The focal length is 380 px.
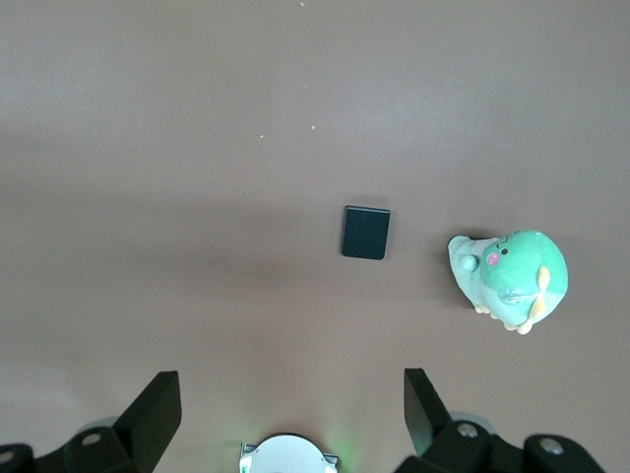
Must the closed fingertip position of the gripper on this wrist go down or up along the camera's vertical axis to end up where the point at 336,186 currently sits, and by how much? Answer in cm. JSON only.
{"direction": "up", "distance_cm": 14.3}

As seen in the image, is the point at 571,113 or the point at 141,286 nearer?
the point at 571,113

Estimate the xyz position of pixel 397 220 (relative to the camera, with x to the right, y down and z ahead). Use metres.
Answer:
(0.131, -0.029, 0.626)

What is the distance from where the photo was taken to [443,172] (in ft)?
1.988

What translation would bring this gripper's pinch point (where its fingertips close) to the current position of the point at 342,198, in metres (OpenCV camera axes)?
(0.051, -0.124, 0.459)

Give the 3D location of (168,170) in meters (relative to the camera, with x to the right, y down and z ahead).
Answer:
(-0.245, -0.110, 0.625)

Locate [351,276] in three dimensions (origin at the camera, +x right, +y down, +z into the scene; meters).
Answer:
(0.059, 0.065, 0.650)

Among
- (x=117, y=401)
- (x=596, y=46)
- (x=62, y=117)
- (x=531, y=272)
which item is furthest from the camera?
(x=117, y=401)

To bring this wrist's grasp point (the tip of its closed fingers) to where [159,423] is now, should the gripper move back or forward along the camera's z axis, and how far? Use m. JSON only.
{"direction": "back", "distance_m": 0.032}

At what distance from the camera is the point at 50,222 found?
0.653 meters

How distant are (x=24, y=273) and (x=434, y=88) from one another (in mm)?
769

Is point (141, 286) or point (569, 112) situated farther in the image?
point (141, 286)

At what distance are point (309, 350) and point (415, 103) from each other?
451 mm

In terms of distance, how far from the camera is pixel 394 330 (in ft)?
2.189

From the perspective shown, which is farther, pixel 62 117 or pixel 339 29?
pixel 62 117

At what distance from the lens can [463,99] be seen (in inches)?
22.85

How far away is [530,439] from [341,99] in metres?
0.559

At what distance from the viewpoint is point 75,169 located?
0.631 metres

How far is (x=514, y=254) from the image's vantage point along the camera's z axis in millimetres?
472

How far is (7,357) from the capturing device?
0.715 metres

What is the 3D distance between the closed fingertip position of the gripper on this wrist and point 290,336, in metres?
0.529

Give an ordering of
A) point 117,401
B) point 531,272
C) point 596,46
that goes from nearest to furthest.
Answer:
1. point 531,272
2. point 596,46
3. point 117,401

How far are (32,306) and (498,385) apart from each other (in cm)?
85.8

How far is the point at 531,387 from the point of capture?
2.229 feet

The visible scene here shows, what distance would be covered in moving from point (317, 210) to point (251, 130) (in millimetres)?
165

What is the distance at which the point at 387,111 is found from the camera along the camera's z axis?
1.935 feet

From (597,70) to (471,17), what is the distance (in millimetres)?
205
